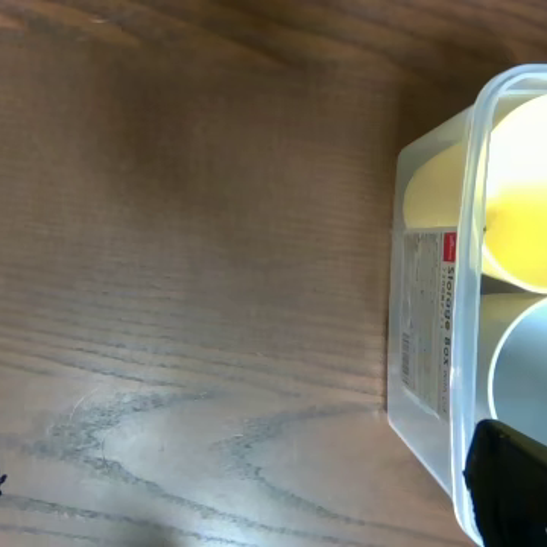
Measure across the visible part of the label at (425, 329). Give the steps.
True size ≈ 7.9 cm
Edge pixels: (422, 403), (430, 233)
Size in pixels = sqrt((430 - 422)^2 + (403 - 233)^2) = 170 px
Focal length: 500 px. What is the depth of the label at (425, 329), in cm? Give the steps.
Distance from the camera = focal length * true size / size in pixels = 500 * 7.9 / 170 = 23.2 cm
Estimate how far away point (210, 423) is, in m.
0.277
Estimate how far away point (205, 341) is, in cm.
27.4
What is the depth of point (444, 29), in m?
0.271
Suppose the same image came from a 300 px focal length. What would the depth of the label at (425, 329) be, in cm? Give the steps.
Distance from the camera = focal length * true size / size in pixels = 300 * 7.9 / 170 = 13.9 cm
